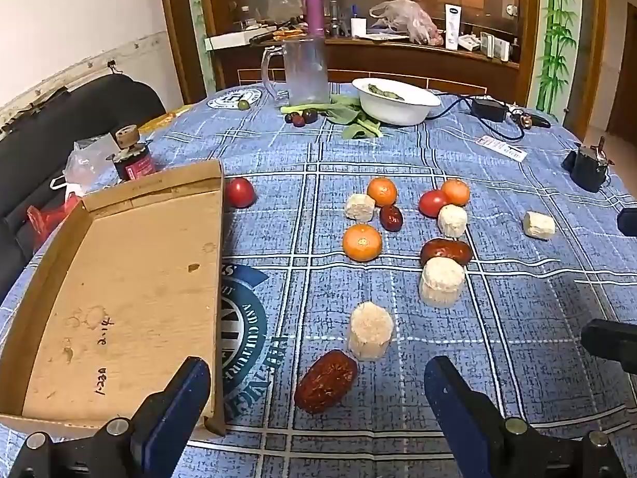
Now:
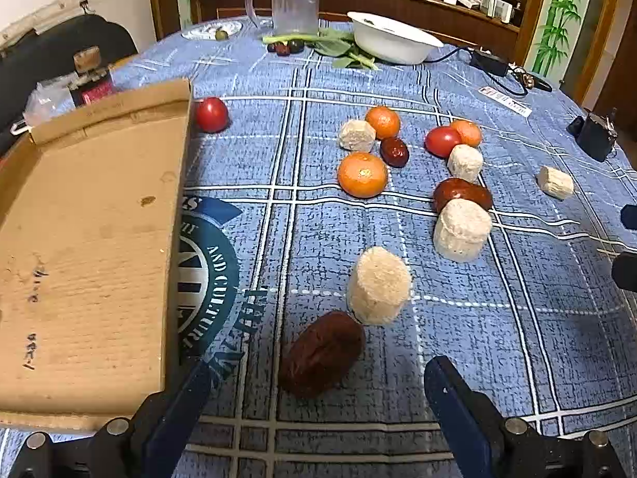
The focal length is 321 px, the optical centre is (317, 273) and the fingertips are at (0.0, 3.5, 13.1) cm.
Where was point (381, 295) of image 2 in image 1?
[369, 338]
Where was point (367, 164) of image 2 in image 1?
[364, 234]
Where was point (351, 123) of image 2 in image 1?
[354, 196]
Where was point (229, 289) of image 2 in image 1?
[259, 336]
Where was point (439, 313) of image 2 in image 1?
[420, 350]
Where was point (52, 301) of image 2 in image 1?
[118, 344]
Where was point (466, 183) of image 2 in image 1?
[446, 242]
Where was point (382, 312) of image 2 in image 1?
[371, 350]
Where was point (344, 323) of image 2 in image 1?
[342, 359]
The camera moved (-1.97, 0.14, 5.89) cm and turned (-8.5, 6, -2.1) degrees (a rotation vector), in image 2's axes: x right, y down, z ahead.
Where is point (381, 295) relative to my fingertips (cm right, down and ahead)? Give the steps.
In image 1: (369, 338)
Lens distortion: small
With the camera's turn undone = (369, 338) rotated by (8.5, -6, 2.1) degrees = (333, 290)
Parallax in x = 333 - 381 = -48 px
Pixels from centre = 333 - 317 = 16 px
Depth = (focal length · move right - pixels from centre · move ahead) / parallax = (321 · (-1.97) - 16 · 5.89) / (-48) = (-632.37 - 94.24) / (-48) = -726.61 / (-48) = 15.1 cm
Right of the camera = (x - centre x) · depth / focal length = (381 - 317) · 15.1 / 321 = 3.0 cm
Down from the camera = (y - centre y) · depth / focal length = (295 - 273) · 15.1 / 321 = 1.0 cm
From the fingertips = (right, down, depth) - fingertips = (3.0, 1.0, 15.1) - (0.0, 3.5, 13.1) = (3.0, -2.5, 2.0) cm
Would the fingertips close on that exact spot? no
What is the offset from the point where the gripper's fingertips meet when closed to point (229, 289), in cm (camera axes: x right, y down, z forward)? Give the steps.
In image 1: (259, 336)
Lens distortion: small
With the camera's turn undone = (259, 336) rotated by (8.5, -6, 2.1) degrees = (223, 286)
Parallax in x = 223 - 229 = -6 px, too small to triangulate
Depth by eye ≈ 17.1 cm
Right of the camera = (x - centre x) · depth / focal length = (229 - 317) · 17.1 / 321 = -4.7 cm
Down from the camera = (y - centre y) · depth / focal length = (289 - 273) · 17.1 / 321 = 0.9 cm
From the fingertips = (right, down, depth) - fingertips = (-4.7, 0.9, 17.1) - (0.0, 3.5, 13.1) = (-4.7, -2.6, 4.0) cm
Would the fingertips close on that exact spot? no
